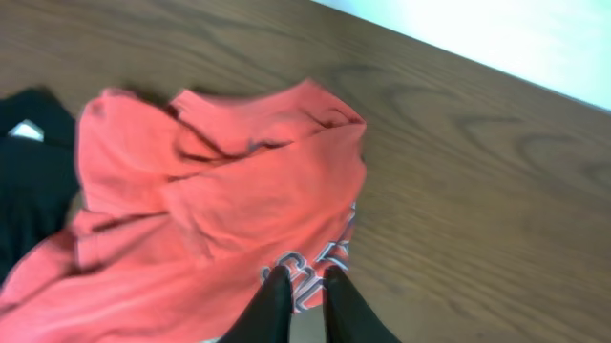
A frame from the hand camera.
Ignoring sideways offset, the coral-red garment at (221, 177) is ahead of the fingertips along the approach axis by 24.8 cm.
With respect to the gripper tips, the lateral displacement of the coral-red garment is 9.9 cm left.
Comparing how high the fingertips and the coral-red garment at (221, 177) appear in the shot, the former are lower.
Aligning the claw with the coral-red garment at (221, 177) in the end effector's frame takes 9.9 cm left and 9.2 cm down.
